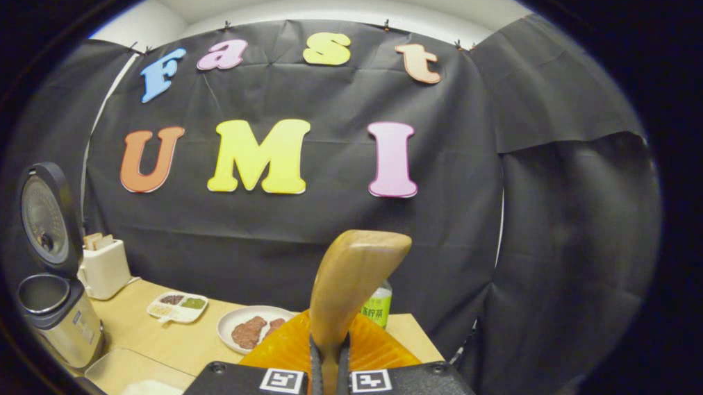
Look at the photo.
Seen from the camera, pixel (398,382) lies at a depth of 5.0 centimetres.
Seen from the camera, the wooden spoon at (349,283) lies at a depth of 7.9 centimetres.
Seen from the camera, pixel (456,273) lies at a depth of 70.1 centimetres.
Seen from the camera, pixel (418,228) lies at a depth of 72.0 centimetres.
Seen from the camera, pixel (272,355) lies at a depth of 7.0 centimetres.
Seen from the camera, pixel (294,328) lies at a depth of 9.9 centimetres.
